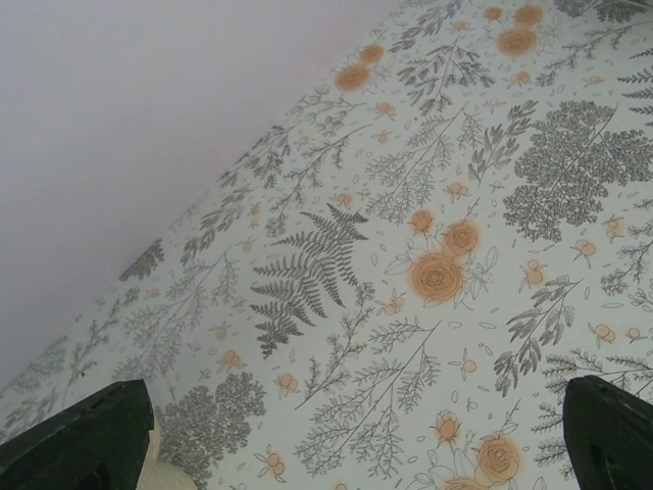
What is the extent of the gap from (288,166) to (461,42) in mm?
237

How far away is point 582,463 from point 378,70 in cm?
48.0

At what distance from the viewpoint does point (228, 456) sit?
358 mm

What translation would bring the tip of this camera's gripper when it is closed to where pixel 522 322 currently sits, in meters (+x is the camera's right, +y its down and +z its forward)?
(0.145, 0.025, 0.238)

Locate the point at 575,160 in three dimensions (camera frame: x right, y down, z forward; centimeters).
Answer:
(22.0, -7.4, 37.8)

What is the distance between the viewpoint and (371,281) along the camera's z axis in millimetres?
387

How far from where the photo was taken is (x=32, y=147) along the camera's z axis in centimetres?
35.5

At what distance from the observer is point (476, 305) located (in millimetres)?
349

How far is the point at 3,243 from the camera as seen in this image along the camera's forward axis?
381mm

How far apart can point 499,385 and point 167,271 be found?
13.10 inches

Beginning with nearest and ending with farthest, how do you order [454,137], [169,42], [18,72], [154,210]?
[18,72] < [169,42] < [454,137] < [154,210]

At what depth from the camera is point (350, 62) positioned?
1.700 feet

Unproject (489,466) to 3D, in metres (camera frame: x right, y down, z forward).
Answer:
(0.112, 0.152, 0.299)

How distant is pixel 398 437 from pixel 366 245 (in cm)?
16.3

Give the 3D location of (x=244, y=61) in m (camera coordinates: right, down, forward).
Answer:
(-0.082, -0.183, 0.443)

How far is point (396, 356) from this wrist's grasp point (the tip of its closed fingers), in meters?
0.27

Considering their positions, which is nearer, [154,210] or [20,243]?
[20,243]

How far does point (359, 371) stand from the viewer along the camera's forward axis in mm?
355

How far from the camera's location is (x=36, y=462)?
6.5 cm

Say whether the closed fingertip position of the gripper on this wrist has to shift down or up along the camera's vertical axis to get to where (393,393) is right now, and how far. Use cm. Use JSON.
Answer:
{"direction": "down", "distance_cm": 8.1}

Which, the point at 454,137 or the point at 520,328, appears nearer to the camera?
the point at 520,328

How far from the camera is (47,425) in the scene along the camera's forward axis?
0.240 feet

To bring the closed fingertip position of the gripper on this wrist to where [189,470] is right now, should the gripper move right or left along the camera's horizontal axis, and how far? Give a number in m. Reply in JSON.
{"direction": "left", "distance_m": 0.118}

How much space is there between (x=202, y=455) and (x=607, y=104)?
47.1 cm

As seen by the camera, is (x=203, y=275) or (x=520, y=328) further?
(x=203, y=275)

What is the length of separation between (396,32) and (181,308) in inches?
15.57

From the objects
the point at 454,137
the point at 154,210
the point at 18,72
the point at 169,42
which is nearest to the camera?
the point at 18,72
